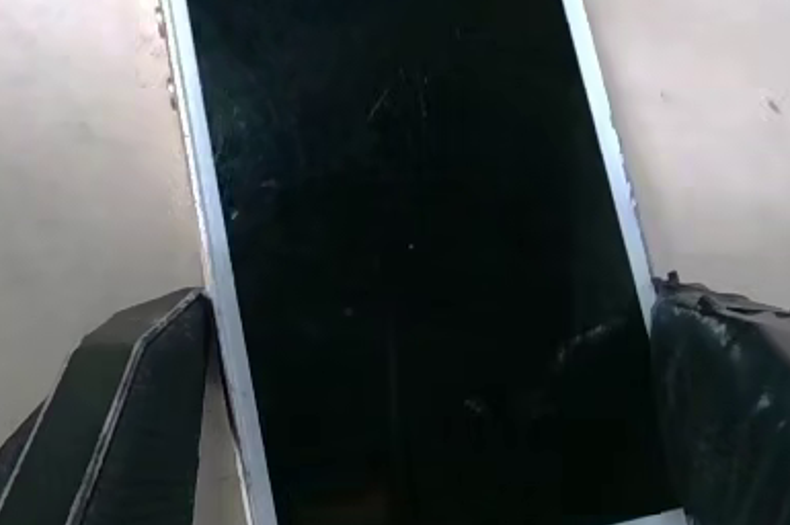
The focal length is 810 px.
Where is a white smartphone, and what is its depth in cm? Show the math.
Pixel: (427, 261)
Endpoints: (207, 281), (630, 198)
Apparent size = √((630 - 207)² + (281 - 198)²) = 431 px
Real size ≈ 5.4 cm
Depth = focal length · real size / apparent size = 810 · 5.4 / 431 = 10.1 cm
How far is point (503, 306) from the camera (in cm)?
9.8
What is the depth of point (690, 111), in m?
0.114
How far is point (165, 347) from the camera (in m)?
0.084
